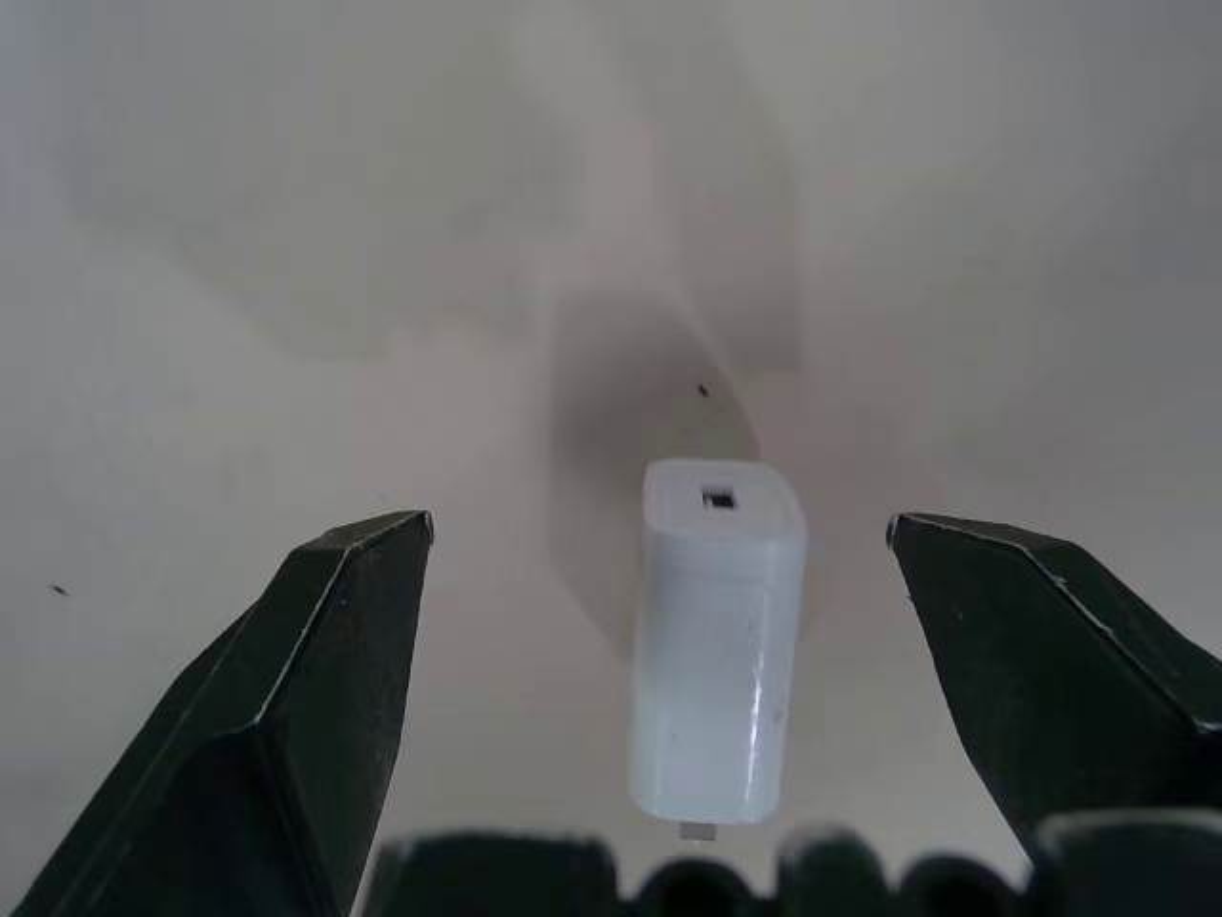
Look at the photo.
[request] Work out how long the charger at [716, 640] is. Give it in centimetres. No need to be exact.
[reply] I make the charger at [716, 640] about 6 cm.
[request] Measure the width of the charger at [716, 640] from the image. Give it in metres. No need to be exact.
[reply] Approximately 0.02 m.
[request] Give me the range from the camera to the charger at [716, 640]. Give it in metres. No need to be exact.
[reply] About 0.11 m from the camera.
